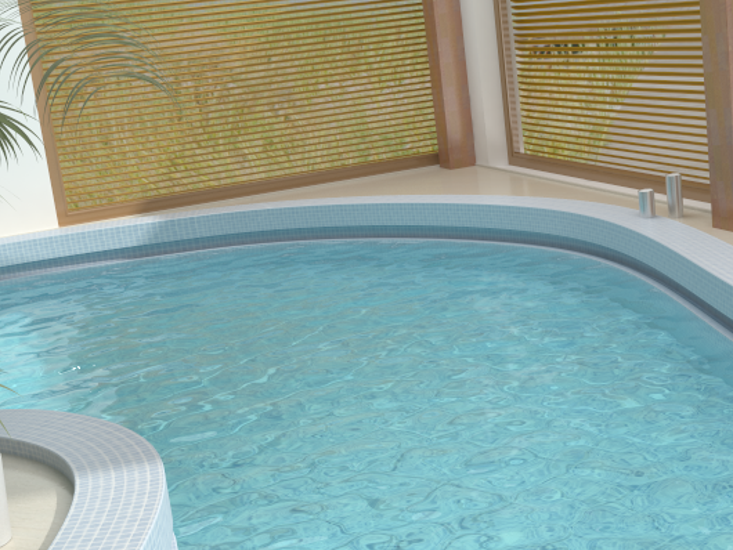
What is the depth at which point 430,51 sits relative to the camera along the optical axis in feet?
42.2

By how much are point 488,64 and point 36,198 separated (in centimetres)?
466

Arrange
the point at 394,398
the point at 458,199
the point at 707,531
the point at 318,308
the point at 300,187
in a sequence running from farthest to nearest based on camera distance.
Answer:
the point at 300,187 → the point at 458,199 → the point at 318,308 → the point at 394,398 → the point at 707,531

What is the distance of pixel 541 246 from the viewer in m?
9.82

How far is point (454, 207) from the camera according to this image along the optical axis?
10.4m

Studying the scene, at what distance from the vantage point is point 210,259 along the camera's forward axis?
11022mm

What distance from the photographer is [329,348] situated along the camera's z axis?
766 centimetres

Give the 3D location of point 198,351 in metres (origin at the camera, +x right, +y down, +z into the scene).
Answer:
(-1.08, 0.50, 7.98)

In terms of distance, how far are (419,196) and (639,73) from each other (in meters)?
2.20

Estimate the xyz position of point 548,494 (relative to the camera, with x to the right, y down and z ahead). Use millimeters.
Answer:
(758, 914, 5074)

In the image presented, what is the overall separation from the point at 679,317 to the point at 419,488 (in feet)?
9.04

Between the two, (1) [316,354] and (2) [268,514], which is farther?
(1) [316,354]

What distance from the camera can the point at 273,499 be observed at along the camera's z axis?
5.40 meters

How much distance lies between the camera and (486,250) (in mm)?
9958

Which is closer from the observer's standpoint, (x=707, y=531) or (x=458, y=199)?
(x=707, y=531)

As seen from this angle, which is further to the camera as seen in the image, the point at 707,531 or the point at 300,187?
the point at 300,187

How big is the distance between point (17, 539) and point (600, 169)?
24.4 feet

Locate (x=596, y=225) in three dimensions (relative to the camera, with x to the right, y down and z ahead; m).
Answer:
(1.71, -0.36, 9.04)

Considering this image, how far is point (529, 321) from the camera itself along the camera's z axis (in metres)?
7.72

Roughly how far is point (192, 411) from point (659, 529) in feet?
9.84

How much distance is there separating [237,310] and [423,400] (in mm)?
2831

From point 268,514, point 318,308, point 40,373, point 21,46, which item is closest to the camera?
point 268,514

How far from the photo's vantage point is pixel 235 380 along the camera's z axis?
23.8 feet
